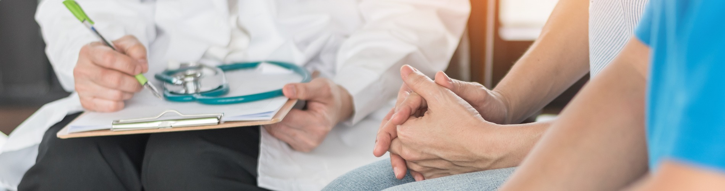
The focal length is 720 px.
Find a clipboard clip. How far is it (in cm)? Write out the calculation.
Position in the image: (166, 123)
Opposite edges: (111, 125), (223, 115)
Size in the image = sqrt((223 - 111)**2 + (125 - 115)**2) = 112 px
Physical size ~ 13.1 cm
Depth = focal length * physical size / size in the image = 720 * 13.1 / 112 = 84.2 cm
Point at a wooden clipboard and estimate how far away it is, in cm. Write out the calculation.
Position in the image: (221, 125)
Opposite edges: (58, 136), (286, 115)
Size in the image = sqrt((286 - 58)**2 + (136 - 115)**2) = 229 px
Physical size ~ 27.8 cm
Depth = focal length * physical size / size in the image = 720 * 27.8 / 229 = 87.4 cm
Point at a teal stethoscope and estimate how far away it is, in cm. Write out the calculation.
Position in the image: (215, 83)
Opposite edges: (156, 78), (311, 77)
Size in the image = sqrt((311 - 156)**2 + (78 - 77)**2) = 155 px
Physical size ~ 20.9 cm
Depth = focal length * physical size / size in the image = 720 * 20.9 / 155 = 97.1 cm
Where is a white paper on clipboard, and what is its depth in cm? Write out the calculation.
Position in the image: (192, 108)
Opposite edges: (70, 123), (301, 78)
Size in the image = sqrt((301 - 70)**2 + (123 - 78)**2) = 235 px
Physical size ~ 30.2 cm
Depth = focal length * physical size / size in the image = 720 * 30.2 / 235 = 92.5 cm
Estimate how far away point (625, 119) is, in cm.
51.0
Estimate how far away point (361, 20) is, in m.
1.217
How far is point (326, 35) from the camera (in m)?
1.149
